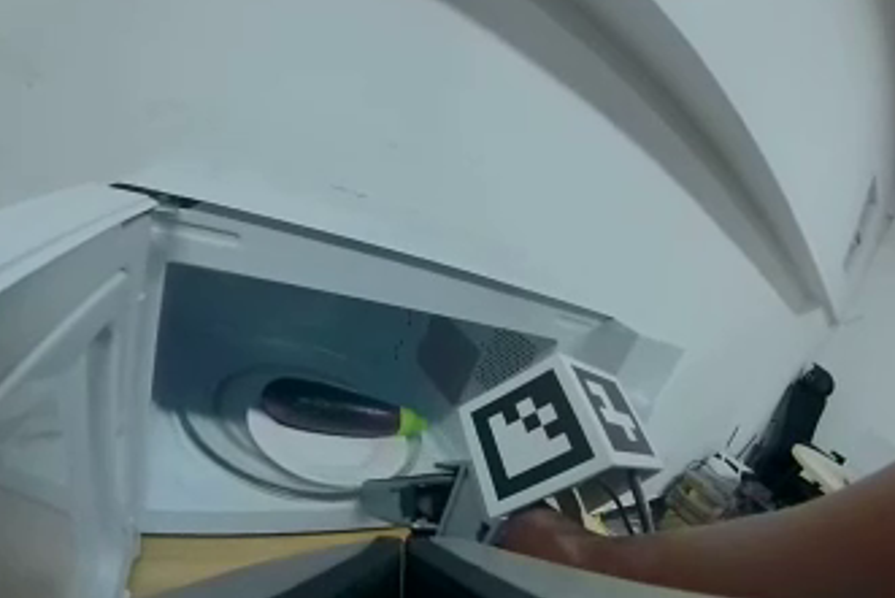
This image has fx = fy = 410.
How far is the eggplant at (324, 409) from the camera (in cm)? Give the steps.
True size ≈ 16.6 cm
Edges: (264, 394), (418, 433)
Apparent size = sqrt((418 - 264)^2 + (433 - 394)^2) = 159 px
Distance = focal length * true size / apparent size = 410 * 16.6 / 159 = 42.8 cm
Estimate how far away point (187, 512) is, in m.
0.263
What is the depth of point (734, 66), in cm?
60.9
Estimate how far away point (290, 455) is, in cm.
35.2
